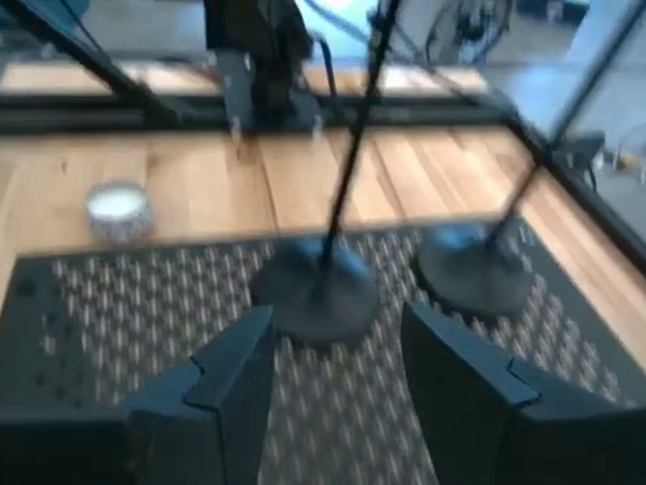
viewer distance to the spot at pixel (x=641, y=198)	220.6 centimetres.
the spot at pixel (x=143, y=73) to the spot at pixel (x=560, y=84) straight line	309.9 centimetres.
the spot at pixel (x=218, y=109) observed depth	56.9 centimetres.
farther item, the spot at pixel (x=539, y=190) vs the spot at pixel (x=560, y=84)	The spot at pixel (x=560, y=84).
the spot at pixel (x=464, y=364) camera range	7.5 centimetres.
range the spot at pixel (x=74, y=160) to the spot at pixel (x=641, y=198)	252.7 centimetres.
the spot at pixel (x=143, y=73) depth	62.7 centimetres.
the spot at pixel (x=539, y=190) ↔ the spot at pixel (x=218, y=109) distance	43.4 centimetres.
